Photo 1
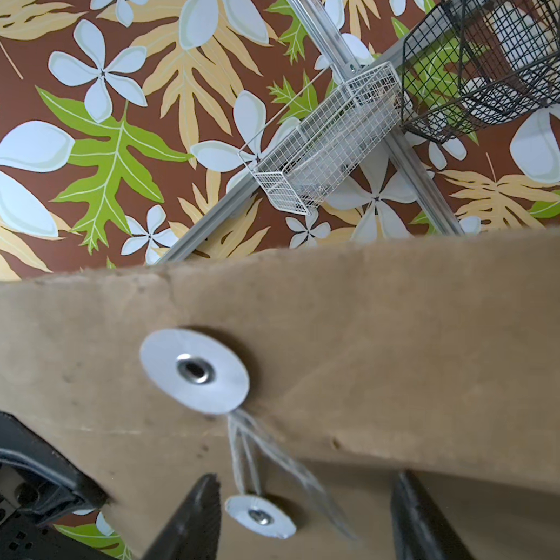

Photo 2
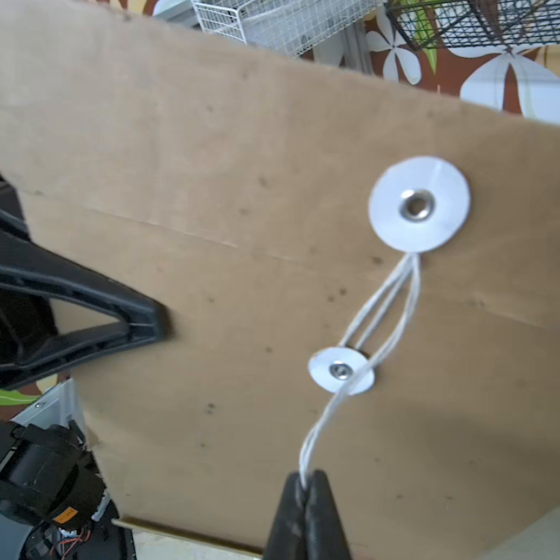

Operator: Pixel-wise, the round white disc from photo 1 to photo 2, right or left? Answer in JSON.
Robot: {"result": "right"}
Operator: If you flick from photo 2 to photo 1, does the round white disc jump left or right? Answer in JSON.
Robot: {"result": "left"}
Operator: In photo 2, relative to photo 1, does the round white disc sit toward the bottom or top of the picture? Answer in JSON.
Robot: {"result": "top"}
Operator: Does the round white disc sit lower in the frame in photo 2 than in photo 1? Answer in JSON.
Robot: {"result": "no"}
